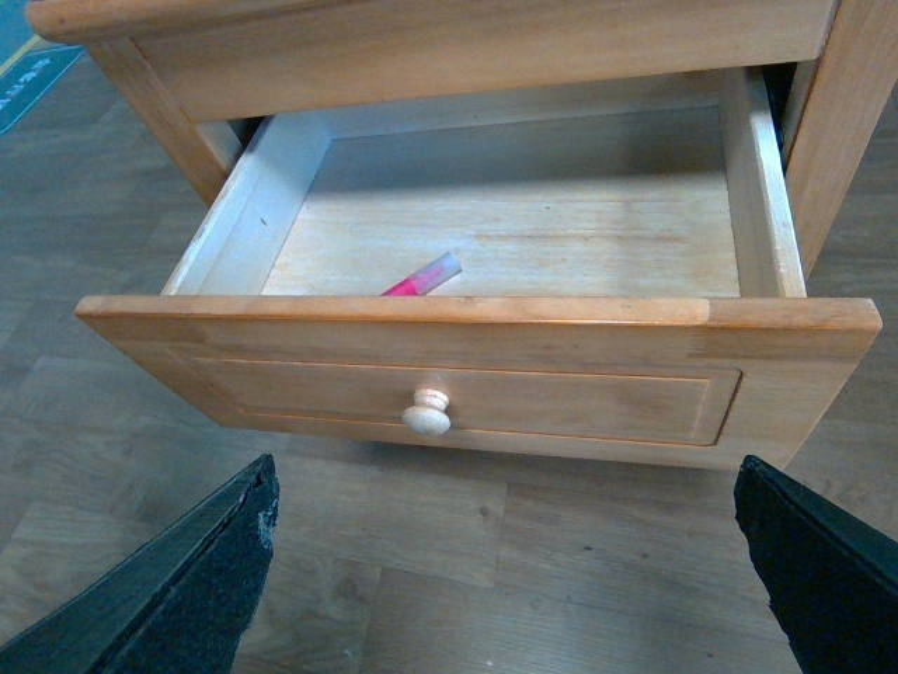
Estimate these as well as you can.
### How much do the fingers need to go left or right to get in line with the pink marker at x=421, y=274? I need it in inches. No need to be exact. Tell me briefly.
1in left to line up with the pink marker at x=421, y=274.

### Relative to my gripper, is the open drawer at x=561, y=378 on the left or the right? Tell me briefly.
Right, that's it.

### Tell me whether the jaws would still fall short of the pink marker at x=421, y=274 once pushed 4.6in along their axis. True or false?
true

### How far forward along the tool axis does the open drawer at x=561, y=378 sit relative to the gripper's fingertips? I need it in inches. No need to be exact. Tell me briefly.
Roughly 5in.

